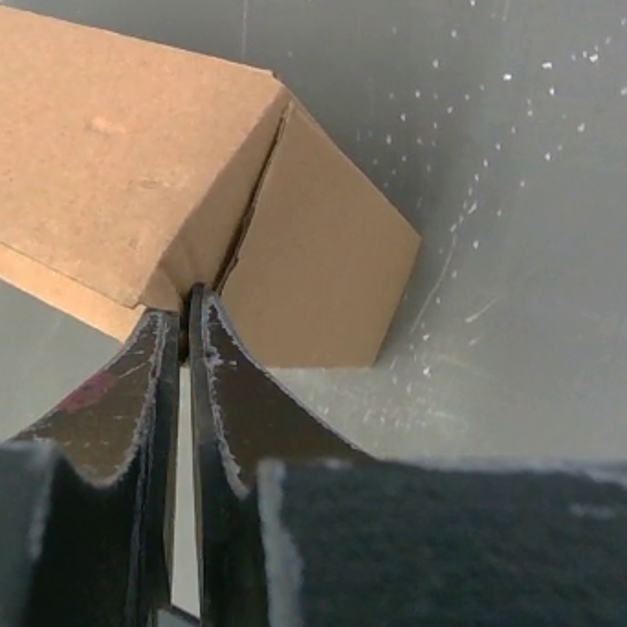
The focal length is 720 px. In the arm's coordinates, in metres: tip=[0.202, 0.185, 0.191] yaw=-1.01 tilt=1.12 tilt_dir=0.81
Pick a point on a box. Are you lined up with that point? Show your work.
Box: at (99, 167)
Where the gripper would land, going straight down: (282, 317)
Gap right in the picture ≈ -0.016 m
Gap up in the picture ≈ 0.029 m
Picture right, in the arm's axes = (cos(yaw), sin(yaw)) = (cos(-1.01), sin(-1.01)) = (0.532, -0.847)
Picture up, in the arm's axes = (-sin(yaw), cos(yaw)) = (0.847, 0.532)
Move = gap right × picture right + gap up × picture up = -0.016 × (0.532, -0.847) + 0.029 × (0.847, 0.532) = (0.016, 0.029) m
Target = tip + move = (0.202, 0.185) + (0.016, 0.029) = (0.218, 0.214) m
Length of the move = √(0.016² + 0.029²) = 0.033 m
Lined up (within 0.02 m)? 0.033 ≥ 0.02, so no
